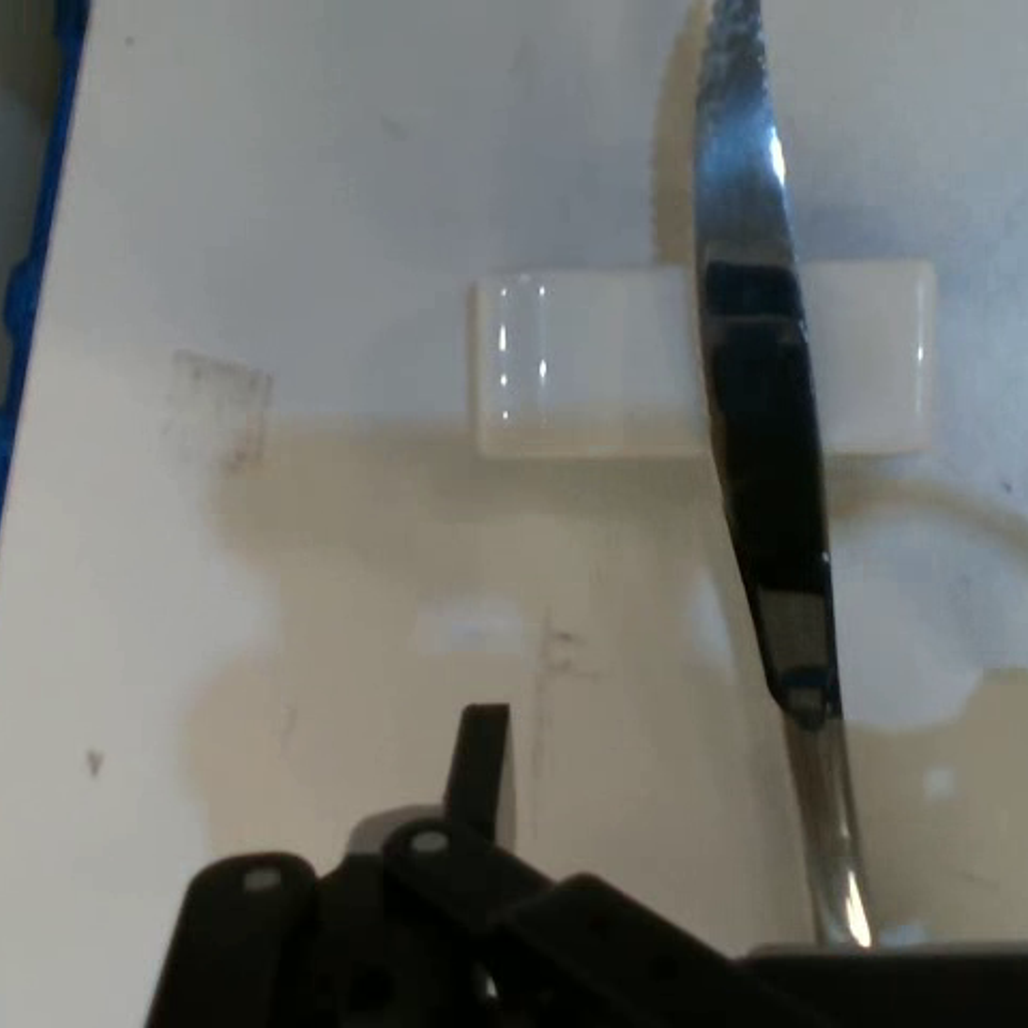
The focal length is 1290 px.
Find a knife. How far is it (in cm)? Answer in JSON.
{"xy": [752, 326], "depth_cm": 20.4}
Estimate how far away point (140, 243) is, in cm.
23.7
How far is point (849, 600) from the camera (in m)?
0.22
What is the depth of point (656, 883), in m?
0.23
